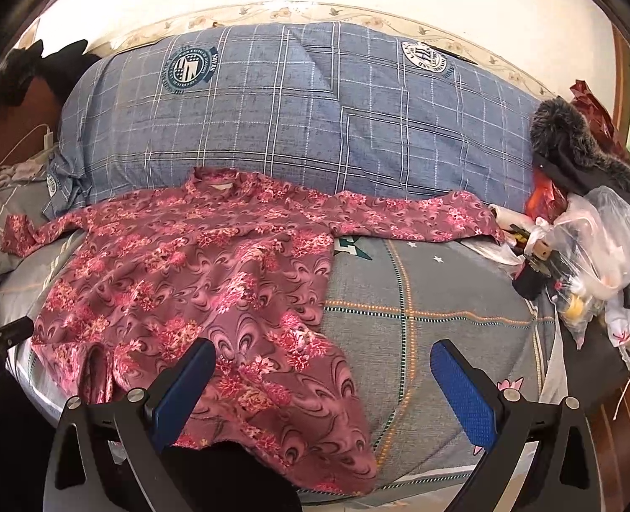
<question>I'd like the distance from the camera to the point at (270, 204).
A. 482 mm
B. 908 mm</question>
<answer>A.</answer>
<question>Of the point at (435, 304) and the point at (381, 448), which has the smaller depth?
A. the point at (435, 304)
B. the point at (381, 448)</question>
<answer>B.</answer>
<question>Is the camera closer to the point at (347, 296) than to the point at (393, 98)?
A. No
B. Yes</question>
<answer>B.</answer>
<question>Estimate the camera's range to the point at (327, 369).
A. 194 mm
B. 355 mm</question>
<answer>A.</answer>
